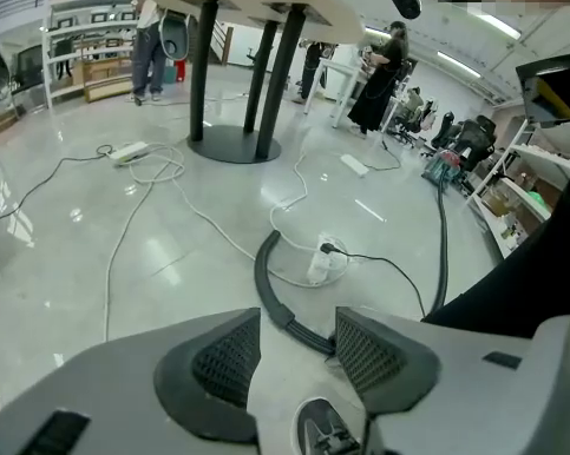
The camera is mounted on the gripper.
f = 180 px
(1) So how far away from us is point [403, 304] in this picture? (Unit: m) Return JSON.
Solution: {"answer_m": 0.523}
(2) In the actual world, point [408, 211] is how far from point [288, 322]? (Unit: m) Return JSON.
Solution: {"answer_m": 1.071}
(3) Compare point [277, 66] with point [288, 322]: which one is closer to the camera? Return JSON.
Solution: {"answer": "point [288, 322]"}
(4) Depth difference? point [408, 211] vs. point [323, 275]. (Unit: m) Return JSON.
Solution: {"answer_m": 0.499}
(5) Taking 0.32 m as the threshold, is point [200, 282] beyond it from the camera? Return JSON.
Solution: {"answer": true}
